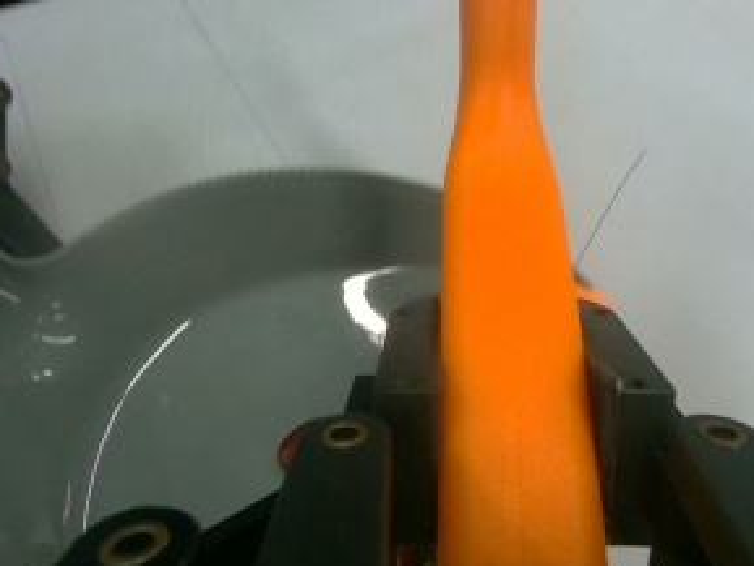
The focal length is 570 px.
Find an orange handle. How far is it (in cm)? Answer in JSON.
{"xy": [520, 525], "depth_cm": 7.3}
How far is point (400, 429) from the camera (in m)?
0.077
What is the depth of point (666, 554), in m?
0.074
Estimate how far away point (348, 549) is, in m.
0.053
